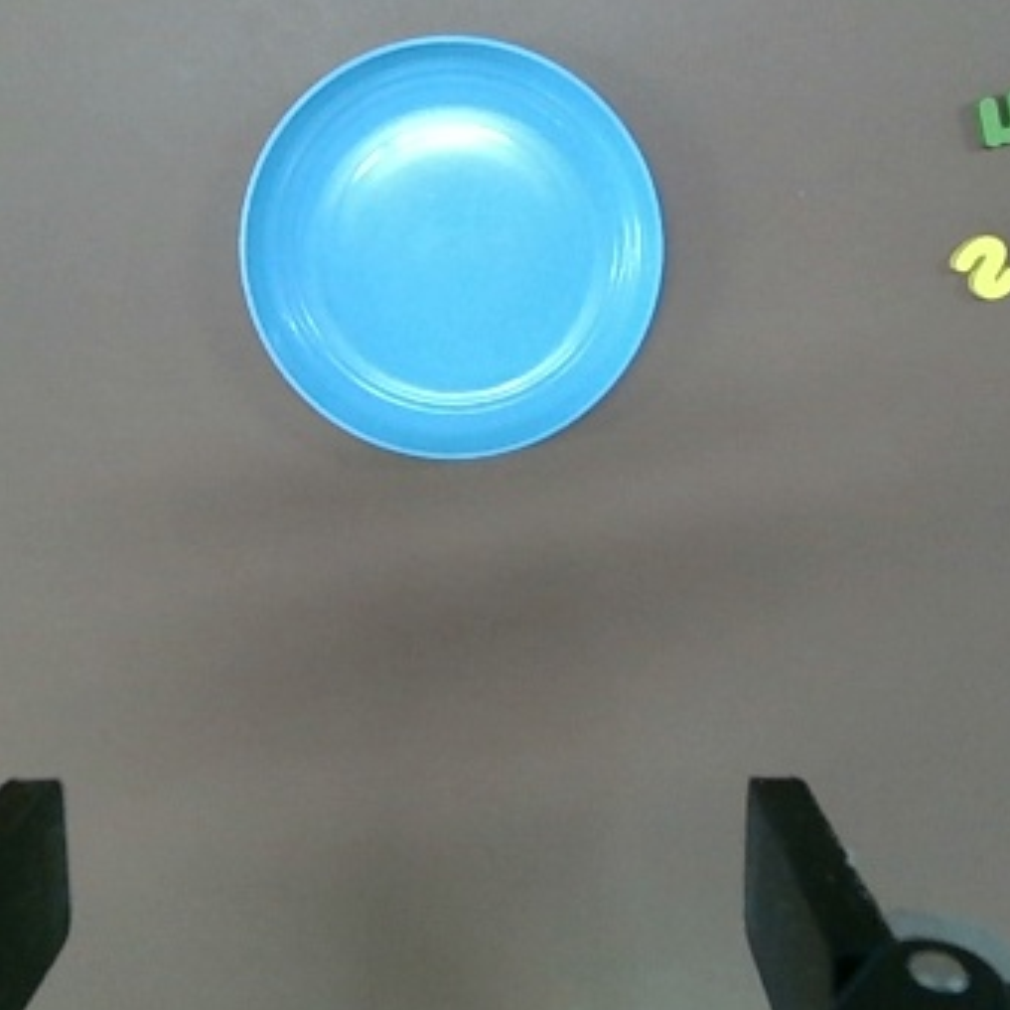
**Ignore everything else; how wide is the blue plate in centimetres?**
19.5 cm

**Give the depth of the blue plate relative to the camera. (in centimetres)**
55.4 cm

